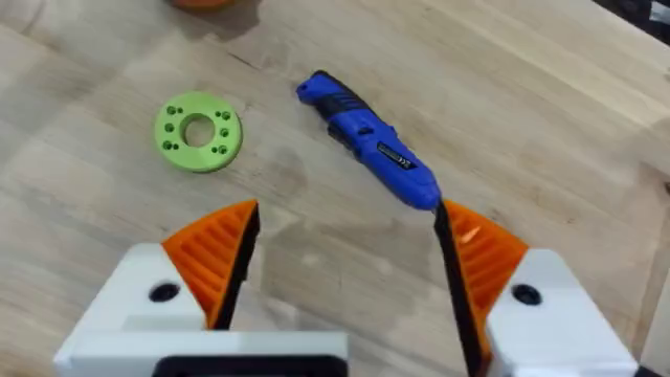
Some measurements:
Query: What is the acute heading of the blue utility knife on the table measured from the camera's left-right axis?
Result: About 43°.
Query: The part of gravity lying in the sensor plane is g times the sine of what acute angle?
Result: About 10°.
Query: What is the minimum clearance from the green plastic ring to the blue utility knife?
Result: About 7.0 cm.
